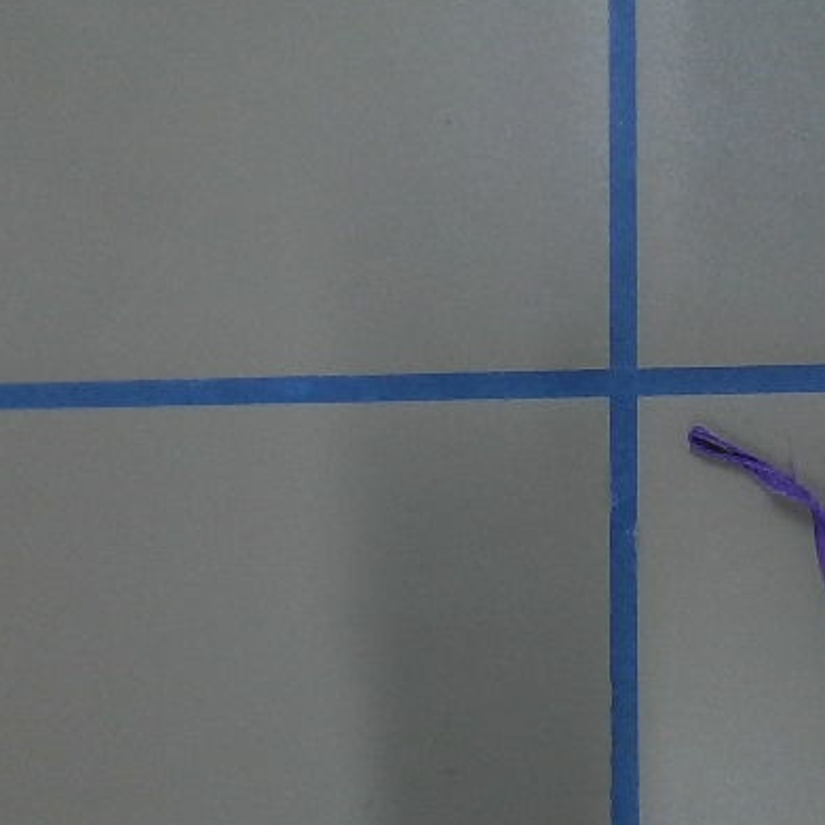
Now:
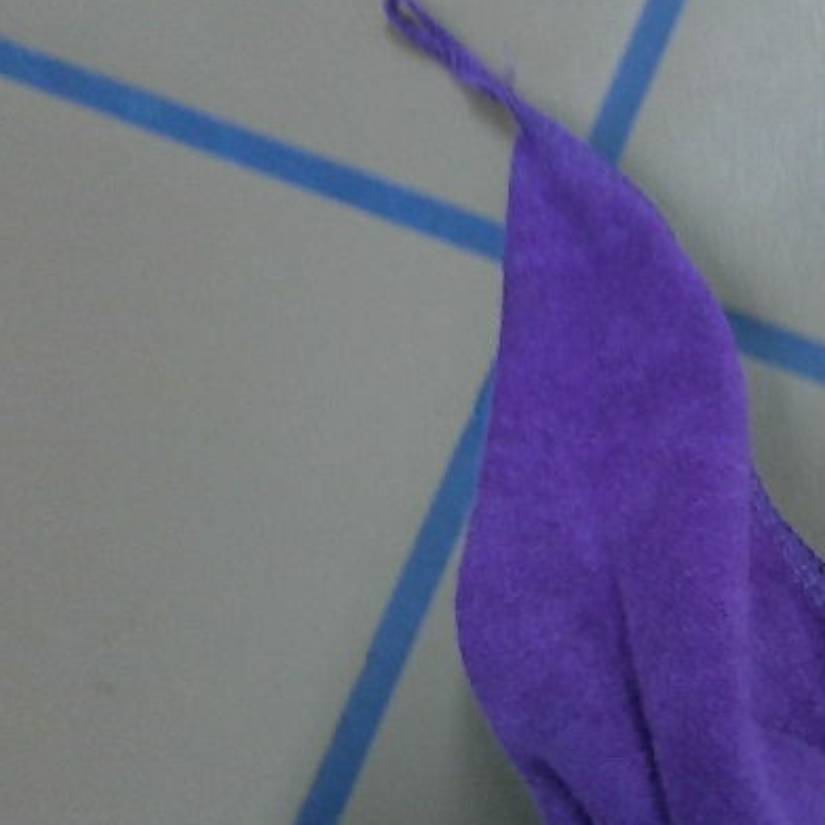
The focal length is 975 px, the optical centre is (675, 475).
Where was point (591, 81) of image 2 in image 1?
[592, 246]
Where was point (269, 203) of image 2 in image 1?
[411, 417]
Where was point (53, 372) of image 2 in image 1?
[319, 588]
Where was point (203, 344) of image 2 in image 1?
[411, 530]
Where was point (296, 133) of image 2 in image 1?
[408, 362]
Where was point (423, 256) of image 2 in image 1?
[531, 412]
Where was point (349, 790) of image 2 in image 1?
[636, 773]
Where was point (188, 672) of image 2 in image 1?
[500, 743]
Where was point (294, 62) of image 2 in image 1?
[383, 313]
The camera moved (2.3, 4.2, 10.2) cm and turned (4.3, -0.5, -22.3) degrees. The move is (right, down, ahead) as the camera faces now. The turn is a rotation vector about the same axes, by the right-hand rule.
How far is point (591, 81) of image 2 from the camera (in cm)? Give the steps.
In image 1: (592, 246)
Lens distortion: small
With the camera's turn undone = (592, 246) rotated by (-4.3, 0.5, 22.3) degrees = (679, 308)
Shift in y = 308 - 81 = 227 px
Pixels from centre = 308 - 475 = -167 px
Depth = (focal length × move down - pixels from centre × move ahead) / shift = (975 × 4.2 - (-167) × 10.2) / 227 = (4095 - (-1703.4)) / 227 = 5798.4 / 227 = 25.5 cm
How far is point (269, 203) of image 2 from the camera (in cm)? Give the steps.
In image 1: (411, 417)
Lens distortion: small
With the camera's turn undone = (411, 417) rotated by (-4.3, 0.5, 22.3) degrees = (449, 395)
Shift in y = 395 - 203 = 192 px
Pixels from centre = 395 - 475 = -80 px
Depth = (focal length × move down - pixels from centre × move ahead) / shift = (975 × 4.2 - (-80) × 10.2) / 192 = (4095 - (-816)) / 192 = 4911 / 192 = 25.6 cm
